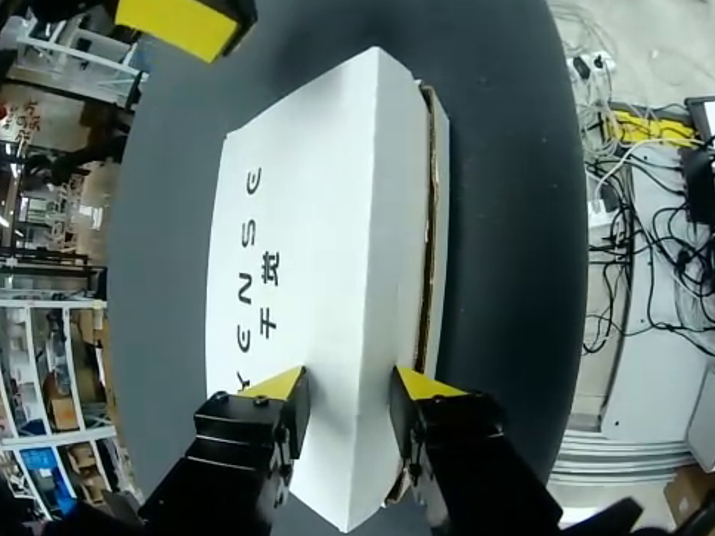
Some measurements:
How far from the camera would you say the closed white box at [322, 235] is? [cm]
11.6 centimetres
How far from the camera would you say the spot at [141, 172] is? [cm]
41.1 centimetres
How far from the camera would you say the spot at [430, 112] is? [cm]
12.6 centimetres
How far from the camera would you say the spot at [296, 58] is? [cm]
22.9 centimetres
